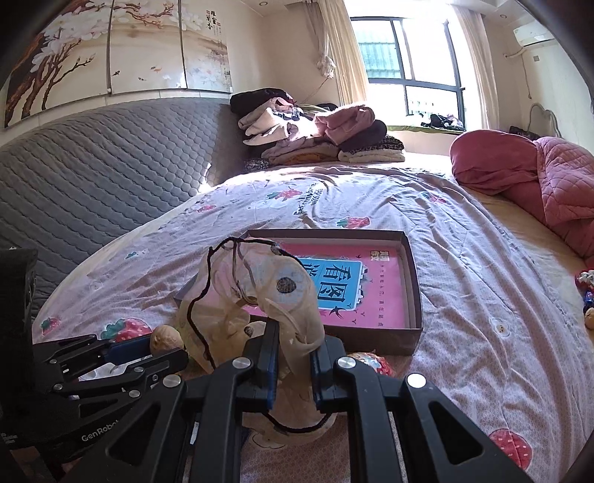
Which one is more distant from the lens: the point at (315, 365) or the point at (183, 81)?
point at (183, 81)
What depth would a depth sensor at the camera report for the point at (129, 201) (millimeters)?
682
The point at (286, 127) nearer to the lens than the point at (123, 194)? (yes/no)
No
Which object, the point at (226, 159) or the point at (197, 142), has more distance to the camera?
point at (226, 159)
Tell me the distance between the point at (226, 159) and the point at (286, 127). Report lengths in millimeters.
401
